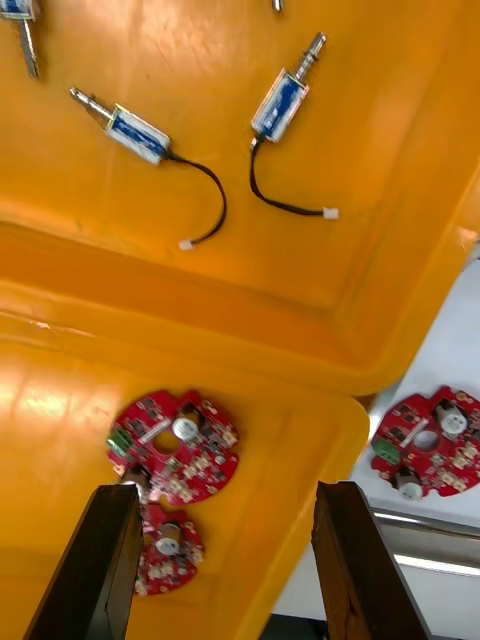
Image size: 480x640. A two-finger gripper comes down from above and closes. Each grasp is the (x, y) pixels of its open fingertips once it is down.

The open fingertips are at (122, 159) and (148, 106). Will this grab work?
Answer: Yes

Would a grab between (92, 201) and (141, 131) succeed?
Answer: No

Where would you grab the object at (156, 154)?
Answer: [[119, 166], [152, 98]]

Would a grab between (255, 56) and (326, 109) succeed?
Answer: Yes

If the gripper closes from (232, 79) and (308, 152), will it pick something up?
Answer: Yes

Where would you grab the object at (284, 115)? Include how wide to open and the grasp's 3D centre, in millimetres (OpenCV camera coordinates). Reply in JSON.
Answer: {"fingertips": [[238, 100], [307, 132]], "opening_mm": 39, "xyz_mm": [22, -100, 203]}

